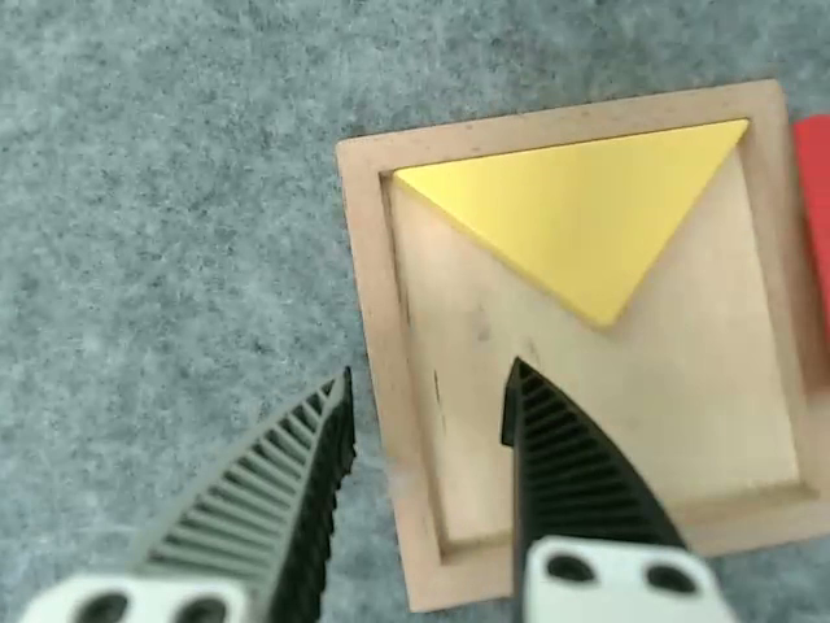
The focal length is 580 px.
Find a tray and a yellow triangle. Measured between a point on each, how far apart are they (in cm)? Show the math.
Tray: pixel (400, 423), depth ≈ 15.5 cm
Yellow triangle: pixel (582, 214), depth ≈ 15.3 cm
Gap across the image ≈ 7.3 cm
Depth gap = 15.5 - 15.3 = 0.2 cm
Total distance = √(gap across the image² + depth gap²) = √(7.3² + 0.2²) = 7.3 cm
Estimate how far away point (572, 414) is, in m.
0.110
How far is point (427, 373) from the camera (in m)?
0.159
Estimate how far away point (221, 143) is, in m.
0.161
